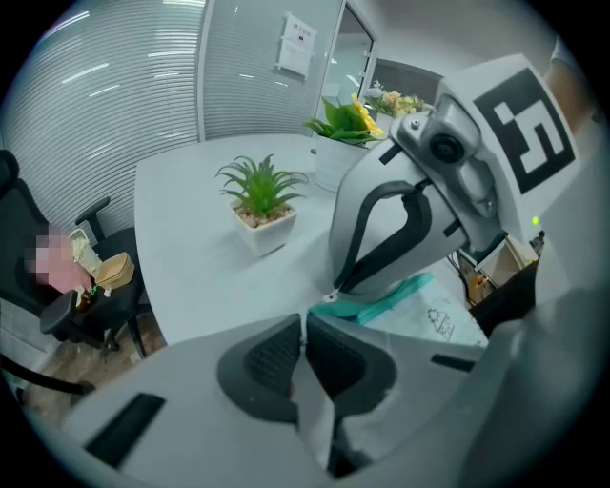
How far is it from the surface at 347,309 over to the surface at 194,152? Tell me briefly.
24.3 inches or so.
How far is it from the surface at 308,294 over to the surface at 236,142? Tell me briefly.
26.2 inches or so.
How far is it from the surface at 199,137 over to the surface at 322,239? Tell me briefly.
38.2 inches or so.
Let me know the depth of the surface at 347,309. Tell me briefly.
Depth: 4.7 inches.
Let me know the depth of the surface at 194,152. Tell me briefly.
Depth: 14.9 inches.
